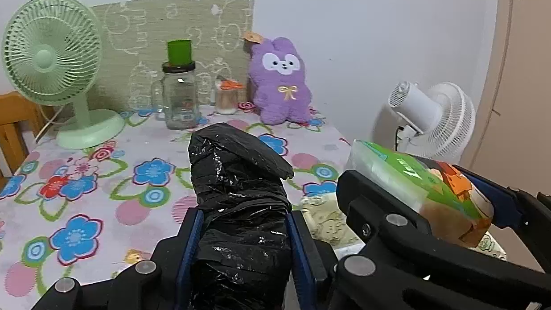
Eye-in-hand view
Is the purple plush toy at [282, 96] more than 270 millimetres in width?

no

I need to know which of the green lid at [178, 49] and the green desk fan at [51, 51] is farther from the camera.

In this photo, of the green lid at [178, 49] and the green desk fan at [51, 51], the more distant one is the green lid.

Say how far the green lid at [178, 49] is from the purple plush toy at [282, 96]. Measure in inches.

A string stretched from the green lid at [178, 49] to the purple plush toy at [282, 96] would measure 9.6 inches.

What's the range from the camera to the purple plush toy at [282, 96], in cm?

The depth of the purple plush toy at [282, 96] is 59.6 centimetres.

